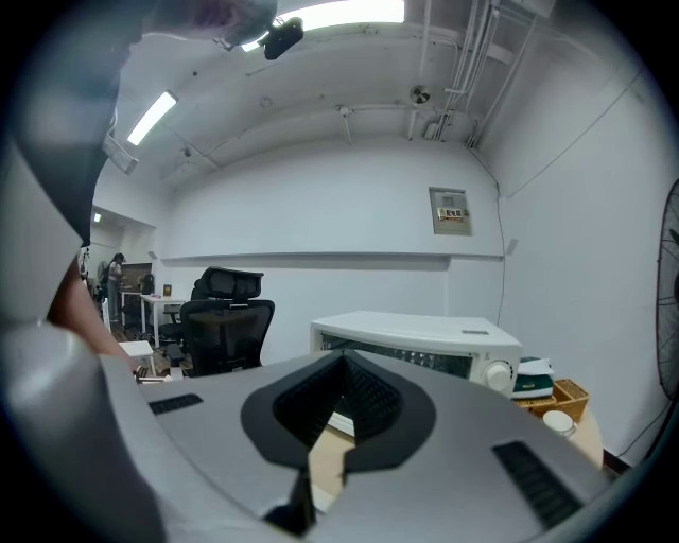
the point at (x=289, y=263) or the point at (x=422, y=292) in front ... The point at (x=422, y=292).
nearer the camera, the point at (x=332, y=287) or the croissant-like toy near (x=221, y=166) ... Not found.
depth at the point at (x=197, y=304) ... 0.54 m.
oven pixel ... (x=418, y=345)
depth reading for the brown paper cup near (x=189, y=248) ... Not found.
